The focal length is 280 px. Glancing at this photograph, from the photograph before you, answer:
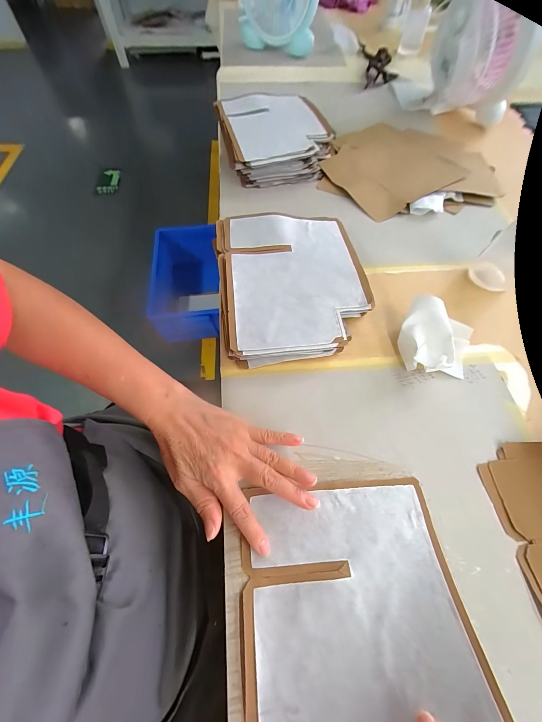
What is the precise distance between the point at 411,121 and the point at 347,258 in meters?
0.574

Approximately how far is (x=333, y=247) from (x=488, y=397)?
11.52 inches

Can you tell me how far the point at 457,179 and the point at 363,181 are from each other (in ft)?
0.582

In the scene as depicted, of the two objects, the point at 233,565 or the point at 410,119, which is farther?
the point at 410,119

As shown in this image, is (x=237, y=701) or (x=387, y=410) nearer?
(x=237, y=701)

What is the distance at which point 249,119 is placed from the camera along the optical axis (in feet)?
1.945

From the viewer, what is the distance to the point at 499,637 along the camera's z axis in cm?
25.0

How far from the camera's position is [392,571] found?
0.266 metres

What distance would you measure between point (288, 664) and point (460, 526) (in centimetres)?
20.6

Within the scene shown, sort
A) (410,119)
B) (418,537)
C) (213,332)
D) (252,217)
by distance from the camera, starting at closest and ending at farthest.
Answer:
(418,537)
(252,217)
(410,119)
(213,332)

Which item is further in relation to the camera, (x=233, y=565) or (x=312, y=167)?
(x=312, y=167)

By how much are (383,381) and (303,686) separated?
11.76 inches

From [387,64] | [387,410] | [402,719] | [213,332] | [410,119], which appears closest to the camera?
[402,719]

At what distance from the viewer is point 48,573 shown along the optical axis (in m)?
0.165

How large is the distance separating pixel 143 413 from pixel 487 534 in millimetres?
368

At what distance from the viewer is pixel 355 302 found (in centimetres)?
38.2

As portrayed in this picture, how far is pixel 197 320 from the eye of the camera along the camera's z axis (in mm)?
1116

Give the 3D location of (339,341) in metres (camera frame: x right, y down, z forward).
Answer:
(0.086, -0.024, 0.355)

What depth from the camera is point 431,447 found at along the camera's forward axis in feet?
1.069

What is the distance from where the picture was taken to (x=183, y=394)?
299mm

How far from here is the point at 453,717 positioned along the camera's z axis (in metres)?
0.208

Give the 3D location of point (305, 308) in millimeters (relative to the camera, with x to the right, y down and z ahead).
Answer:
(47, -71, 378)

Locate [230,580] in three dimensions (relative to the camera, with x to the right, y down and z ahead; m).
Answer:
(-0.037, 0.203, 0.261)
